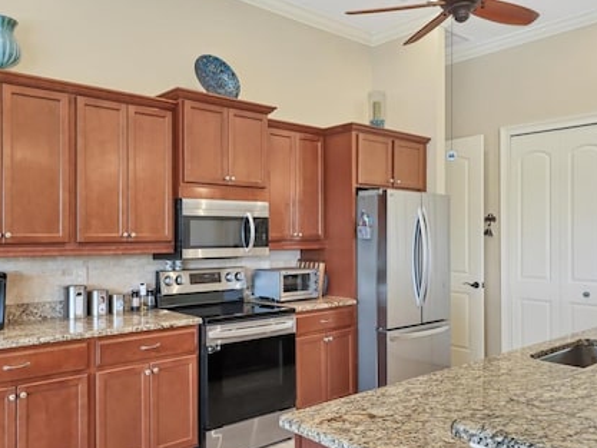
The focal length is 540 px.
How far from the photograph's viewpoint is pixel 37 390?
101 inches

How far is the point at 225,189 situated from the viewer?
367 cm

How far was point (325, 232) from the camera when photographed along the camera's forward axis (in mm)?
4471

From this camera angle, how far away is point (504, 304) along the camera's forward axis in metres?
5.13

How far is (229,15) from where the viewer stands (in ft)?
13.6

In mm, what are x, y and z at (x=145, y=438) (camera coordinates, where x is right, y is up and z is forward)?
(-859, -1202, 2960)

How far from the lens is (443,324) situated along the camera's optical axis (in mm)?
4558

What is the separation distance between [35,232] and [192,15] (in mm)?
2042

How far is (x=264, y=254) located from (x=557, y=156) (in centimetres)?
274

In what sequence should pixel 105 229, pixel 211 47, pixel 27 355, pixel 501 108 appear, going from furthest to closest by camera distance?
pixel 501 108, pixel 211 47, pixel 105 229, pixel 27 355

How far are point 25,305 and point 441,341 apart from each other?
3168 mm

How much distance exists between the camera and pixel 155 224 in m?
3.32

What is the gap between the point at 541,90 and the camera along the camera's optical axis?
497 centimetres

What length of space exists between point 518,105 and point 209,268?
10.6ft

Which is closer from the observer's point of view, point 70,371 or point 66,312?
point 70,371

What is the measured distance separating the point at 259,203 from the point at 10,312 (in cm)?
177

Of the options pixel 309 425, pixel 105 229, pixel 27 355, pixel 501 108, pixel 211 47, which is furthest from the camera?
pixel 501 108

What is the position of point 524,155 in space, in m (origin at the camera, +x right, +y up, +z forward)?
(2.00, 0.61, 5.04)

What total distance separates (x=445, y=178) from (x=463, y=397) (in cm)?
396

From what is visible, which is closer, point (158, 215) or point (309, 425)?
point (309, 425)

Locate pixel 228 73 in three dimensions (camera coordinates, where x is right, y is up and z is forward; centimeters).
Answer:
(-52, 110, 392)

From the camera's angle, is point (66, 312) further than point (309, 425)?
Yes

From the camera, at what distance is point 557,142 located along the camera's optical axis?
4.84m
